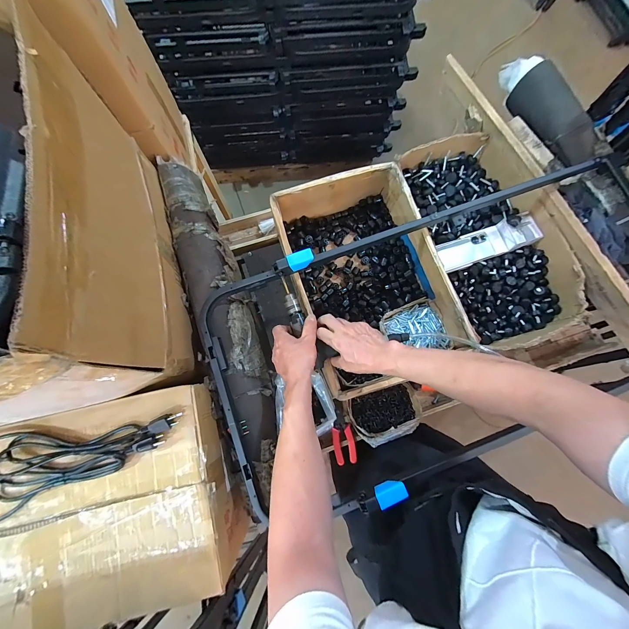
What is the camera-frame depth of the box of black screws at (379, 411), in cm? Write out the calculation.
Edges: (354, 427), (418, 402)
Real span across the view ≈ 18.0 cm
Span in pixels = √((418 - 354)² + (427 - 402)²) = 69 px
Focal length ≈ 280 px
Depth = focal length × real span / span in pixels = 280 × 18.0 / 69 = 73.0 cm
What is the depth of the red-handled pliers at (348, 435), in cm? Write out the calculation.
Edges: (335, 400), (344, 462)
Real span across the view ≈ 17.0 cm
Span in pixels = √((344 - 335)² + (462 - 400)²) = 63 px
Depth = focal length × real span / span in pixels = 280 × 17.0 / 63 = 75.6 cm
